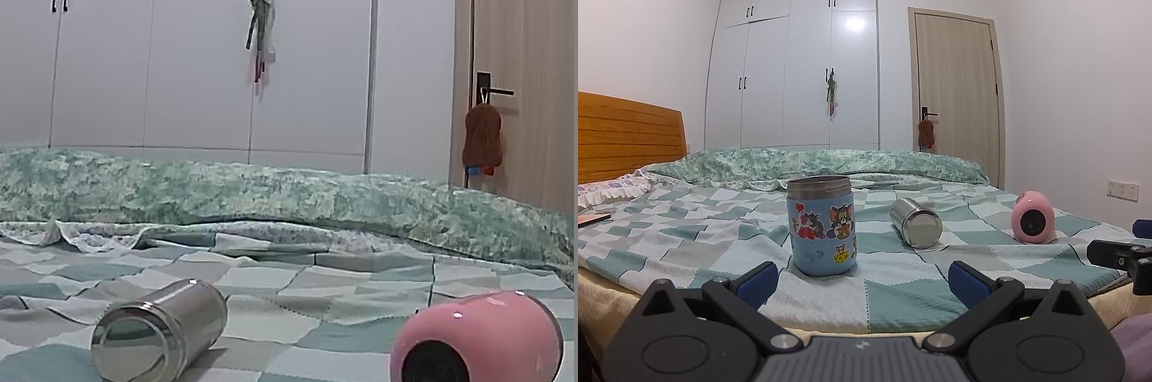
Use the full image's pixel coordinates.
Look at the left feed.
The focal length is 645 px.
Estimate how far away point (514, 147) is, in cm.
220.6
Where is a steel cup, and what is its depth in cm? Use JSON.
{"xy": [158, 335], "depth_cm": 41.3}
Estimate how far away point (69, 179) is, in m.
1.39
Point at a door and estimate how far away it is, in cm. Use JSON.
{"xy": [566, 23], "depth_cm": 210.5}
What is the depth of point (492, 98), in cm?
219.7
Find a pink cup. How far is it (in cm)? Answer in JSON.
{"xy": [476, 361], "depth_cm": 34.6}
